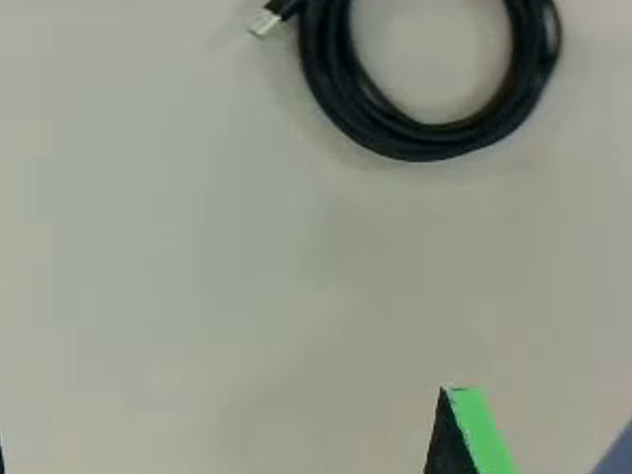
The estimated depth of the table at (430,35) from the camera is 362 millimeters.
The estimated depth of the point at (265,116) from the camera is 351 millimeters.
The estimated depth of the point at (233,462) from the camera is 361 millimeters.
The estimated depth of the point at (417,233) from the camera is 368 millimeters.
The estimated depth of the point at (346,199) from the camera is 361 millimeters.
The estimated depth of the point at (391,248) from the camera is 366 millimeters.
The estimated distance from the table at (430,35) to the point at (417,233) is 95 millimeters.
